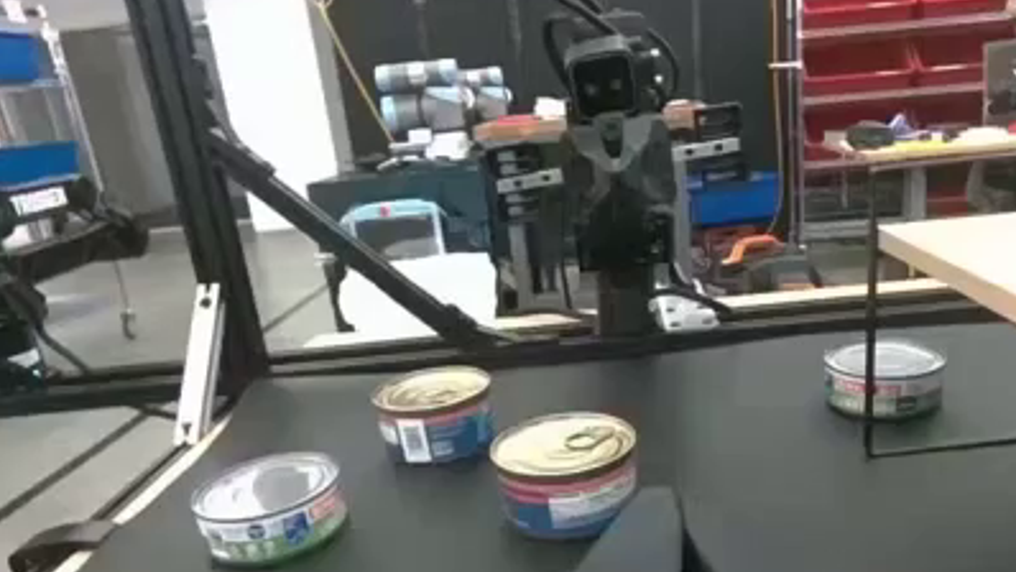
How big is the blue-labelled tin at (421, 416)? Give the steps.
Actual span ≈ 7.6 cm
Edges: (379, 419), (489, 413)
Span in the image = sqrt((489 - 379)^2 + (419 - 413)^2) = 110 px
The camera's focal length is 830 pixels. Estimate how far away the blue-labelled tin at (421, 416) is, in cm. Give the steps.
Distance from the camera = focal length * actual span / span in the image = 830 * 7.6 / 110 = 57.3 cm
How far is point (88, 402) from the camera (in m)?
0.779
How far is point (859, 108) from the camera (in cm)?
411.5
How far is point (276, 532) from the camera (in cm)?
46.2
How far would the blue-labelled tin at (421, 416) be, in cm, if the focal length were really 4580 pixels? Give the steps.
Distance from the camera = focal length * actual span / span in the image = 4580 * 7.6 / 110 = 316.4 cm
